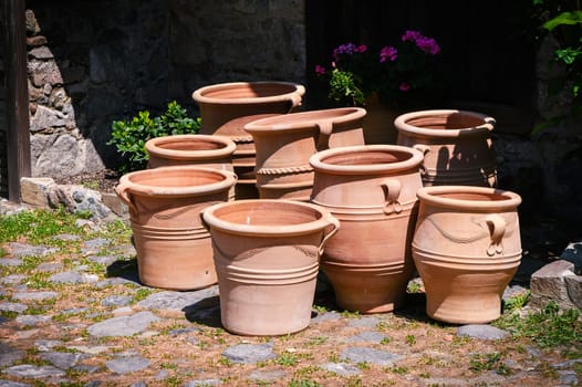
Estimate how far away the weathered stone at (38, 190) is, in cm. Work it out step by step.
Endpoints: (20, 192), (54, 192)
True size ≈ 26.1 cm
Size in the image = 54 − 20 = 34 px
Focal length ≈ 1060 px
Distance = focal length × true size ÷ size in the image = 1060 × 26.1 ÷ 34 = 813.7 cm
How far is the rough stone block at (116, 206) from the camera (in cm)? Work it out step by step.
Endpoints: (103, 192), (128, 217)
True size ≈ 26.1 cm
Size in the image = √((128 − 103)² + (217 − 192)²) = 35 px
Distance = focal length × true size ÷ size in the image = 1060 × 26.1 ÷ 35 = 790.5 cm
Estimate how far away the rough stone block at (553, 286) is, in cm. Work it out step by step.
Endpoints: (560, 259), (560, 307)
True size ≈ 24.5 cm
Size in the image = 307 − 259 = 48 px
Distance = focal length × true size ÷ size in the image = 1060 × 24.5 ÷ 48 = 541.0 cm
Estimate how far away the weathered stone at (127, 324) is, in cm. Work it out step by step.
Endpoints: (88, 333), (158, 318)
True size ≈ 37.5 cm
Size in the image = √((158 − 88)² + (333 − 318)²) = 72 px
Distance = focal length × true size ÷ size in the image = 1060 × 37.5 ÷ 72 = 552.1 cm
